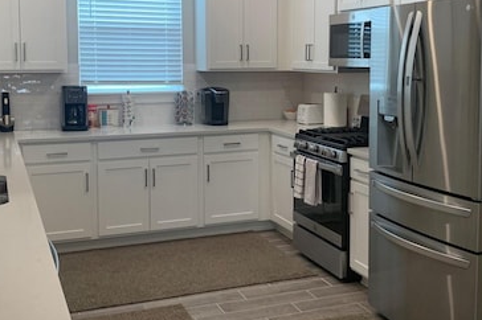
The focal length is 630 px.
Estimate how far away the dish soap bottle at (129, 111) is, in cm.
534.8
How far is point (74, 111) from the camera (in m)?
4.986
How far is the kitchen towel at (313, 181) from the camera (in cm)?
425.4
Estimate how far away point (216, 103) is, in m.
5.422
